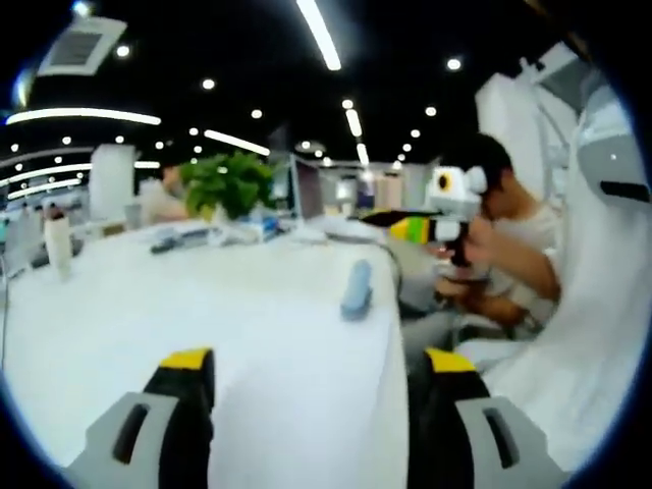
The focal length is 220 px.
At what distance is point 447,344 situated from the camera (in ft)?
1.732

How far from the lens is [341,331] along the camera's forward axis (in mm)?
204

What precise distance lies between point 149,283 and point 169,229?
316 millimetres

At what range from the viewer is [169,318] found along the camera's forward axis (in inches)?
7.56

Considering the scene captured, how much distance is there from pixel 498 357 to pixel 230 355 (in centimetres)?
38.3

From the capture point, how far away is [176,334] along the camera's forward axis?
0.168 metres

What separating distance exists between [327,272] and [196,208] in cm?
48.5

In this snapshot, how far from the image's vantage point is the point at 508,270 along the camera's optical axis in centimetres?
25.4

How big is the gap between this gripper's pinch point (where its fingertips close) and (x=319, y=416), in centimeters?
5.3

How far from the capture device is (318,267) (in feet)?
1.298

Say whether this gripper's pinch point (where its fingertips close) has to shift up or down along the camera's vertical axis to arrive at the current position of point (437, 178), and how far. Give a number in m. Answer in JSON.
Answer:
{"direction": "up", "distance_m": 0.166}

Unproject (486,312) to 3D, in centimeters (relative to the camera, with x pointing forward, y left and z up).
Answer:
(51.8, -49.9, -18.2)

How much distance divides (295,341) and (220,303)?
0.392 ft

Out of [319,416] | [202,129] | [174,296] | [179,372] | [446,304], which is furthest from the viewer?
[202,129]

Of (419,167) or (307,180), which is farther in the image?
(419,167)

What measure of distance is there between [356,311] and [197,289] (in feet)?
0.736

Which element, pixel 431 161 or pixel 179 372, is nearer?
pixel 179 372

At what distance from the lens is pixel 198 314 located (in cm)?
21.1

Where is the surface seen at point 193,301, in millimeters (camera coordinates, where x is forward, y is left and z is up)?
(238, 170, -61)

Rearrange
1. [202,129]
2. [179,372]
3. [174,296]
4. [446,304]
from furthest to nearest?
[202,129] → [446,304] → [174,296] → [179,372]

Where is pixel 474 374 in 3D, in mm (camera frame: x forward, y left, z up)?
(72, -70, -57)

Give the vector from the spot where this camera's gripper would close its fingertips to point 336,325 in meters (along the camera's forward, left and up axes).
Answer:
(0.091, -0.015, -0.024)

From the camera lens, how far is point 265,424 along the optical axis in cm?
9.7

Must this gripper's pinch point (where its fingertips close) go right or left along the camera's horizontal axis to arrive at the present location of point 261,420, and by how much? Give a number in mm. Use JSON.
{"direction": "left", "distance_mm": 36}

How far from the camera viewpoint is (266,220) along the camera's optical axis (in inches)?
24.31

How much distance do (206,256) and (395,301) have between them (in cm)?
40.0

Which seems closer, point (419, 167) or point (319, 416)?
point (319, 416)
